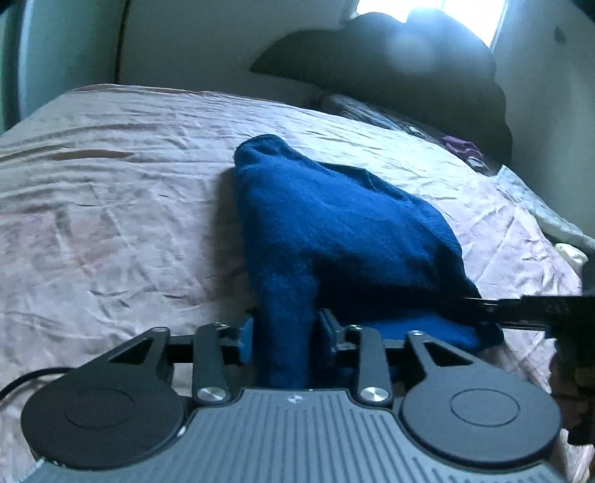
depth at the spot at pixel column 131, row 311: 14.8cm
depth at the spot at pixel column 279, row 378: 12.4cm
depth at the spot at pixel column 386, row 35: 111.4cm
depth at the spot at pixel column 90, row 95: 41.6cm
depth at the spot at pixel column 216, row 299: 17.5cm
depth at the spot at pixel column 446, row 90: 134.3cm
